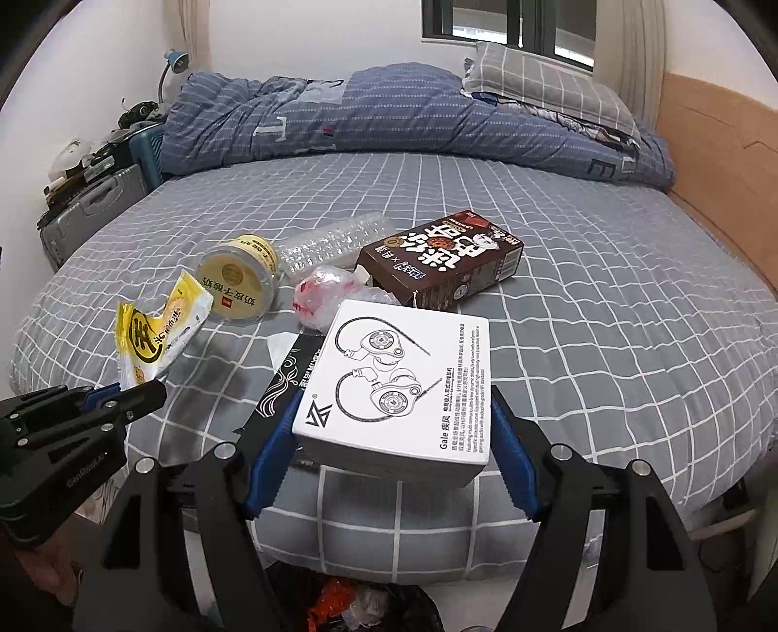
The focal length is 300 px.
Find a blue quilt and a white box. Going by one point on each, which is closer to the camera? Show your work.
Blue quilt: at (222, 121), depth ≈ 73.8 cm
White box: at (395, 402), depth ≈ 10.3 cm
Depths: 10.3 < 73.8
Answer: white box
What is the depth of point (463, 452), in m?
0.09
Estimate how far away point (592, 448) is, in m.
0.17
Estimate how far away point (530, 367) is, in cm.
23.4
